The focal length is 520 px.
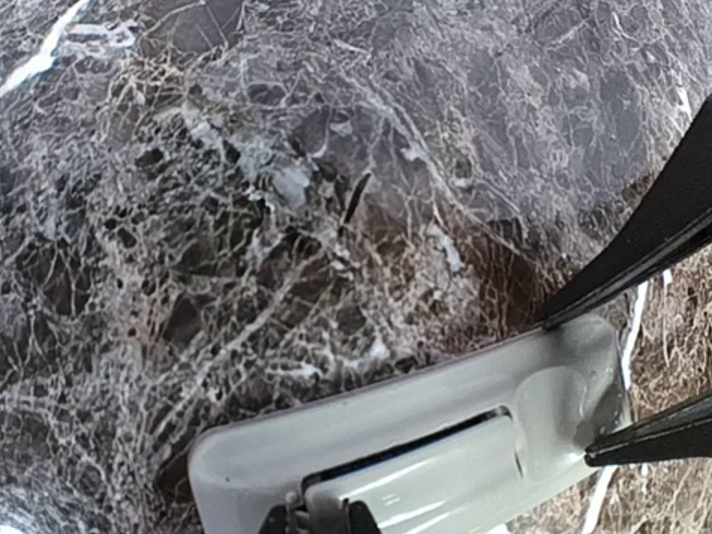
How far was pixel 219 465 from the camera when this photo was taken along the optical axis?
0.10 metres

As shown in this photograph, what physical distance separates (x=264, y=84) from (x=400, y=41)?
2.08 inches

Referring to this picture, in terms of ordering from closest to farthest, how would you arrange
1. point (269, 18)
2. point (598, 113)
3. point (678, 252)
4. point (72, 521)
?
point (72, 521) < point (678, 252) < point (269, 18) < point (598, 113)

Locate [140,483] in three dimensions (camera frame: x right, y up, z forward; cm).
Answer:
(-5.2, -5.4, 11.1)

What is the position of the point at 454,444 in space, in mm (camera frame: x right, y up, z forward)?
(24, -42, 115)

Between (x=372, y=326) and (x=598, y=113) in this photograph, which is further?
(x=598, y=113)

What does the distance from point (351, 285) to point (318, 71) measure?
6.7 centimetres

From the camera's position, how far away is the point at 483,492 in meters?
0.12

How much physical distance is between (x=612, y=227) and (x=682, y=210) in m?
0.09

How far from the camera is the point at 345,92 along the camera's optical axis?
0.15 m

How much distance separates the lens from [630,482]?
163 mm

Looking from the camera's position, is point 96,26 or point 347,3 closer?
point 96,26

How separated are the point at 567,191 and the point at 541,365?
7.4 cm

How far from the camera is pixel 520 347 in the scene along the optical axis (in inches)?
5.29

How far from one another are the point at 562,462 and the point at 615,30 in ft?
0.66

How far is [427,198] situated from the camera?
0.15 metres

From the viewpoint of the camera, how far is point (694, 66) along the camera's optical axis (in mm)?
238

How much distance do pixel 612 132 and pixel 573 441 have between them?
13.0cm

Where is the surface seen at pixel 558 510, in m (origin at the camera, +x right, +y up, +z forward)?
(0.069, -0.081, 0.150)

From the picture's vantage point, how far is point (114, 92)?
0.418 ft

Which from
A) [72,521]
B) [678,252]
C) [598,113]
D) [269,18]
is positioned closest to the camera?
[72,521]

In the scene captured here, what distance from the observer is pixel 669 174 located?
0.10 metres

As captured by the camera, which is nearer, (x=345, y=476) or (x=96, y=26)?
(x=345, y=476)
